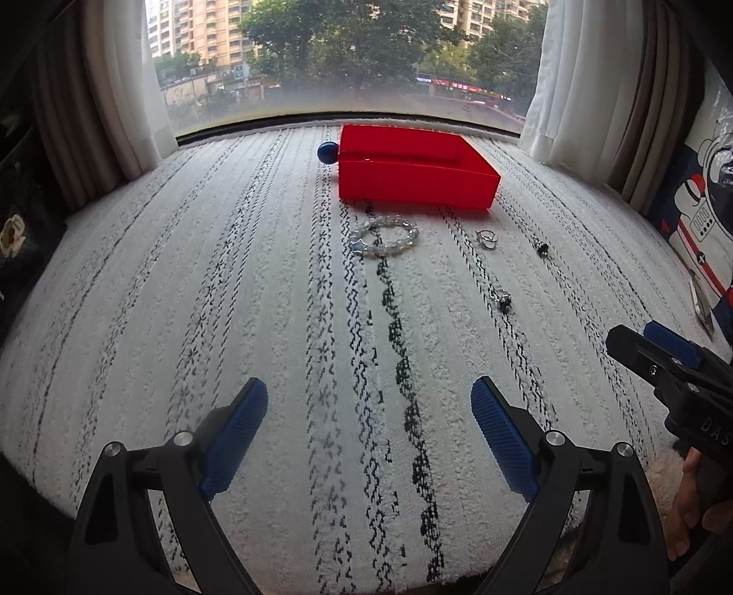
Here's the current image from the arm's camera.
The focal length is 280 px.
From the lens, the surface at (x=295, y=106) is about 54.7 centimetres away.
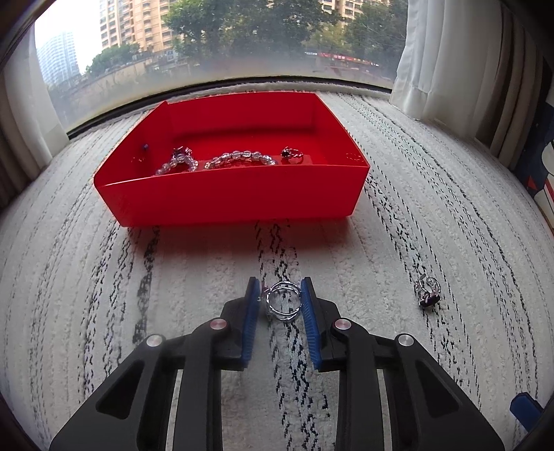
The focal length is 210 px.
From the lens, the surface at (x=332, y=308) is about 9.2 centimetres away.
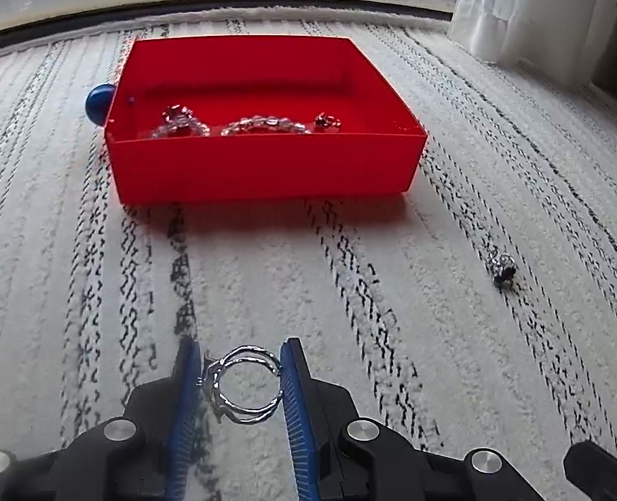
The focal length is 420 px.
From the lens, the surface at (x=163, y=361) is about 18.9 centimetres away.
